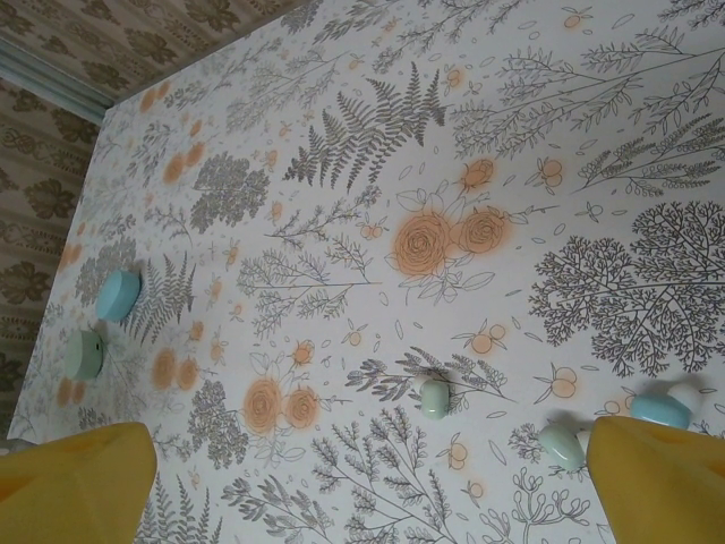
An arm moving in from the image's right side grabs the first object it reaches horizontally. Which is it, the pale earbud at (x=561, y=442) or the mint earbud at (x=434, y=397)? the pale earbud
Should a hand pushing the pale earbud at (x=561, y=442) toward the gripper rest on its left side, camera's view? no
Viewing this photo the right way up, on which side of the teal earbud at (x=660, y=410) does the mint earbud at (x=434, y=397) appear: left or right? left
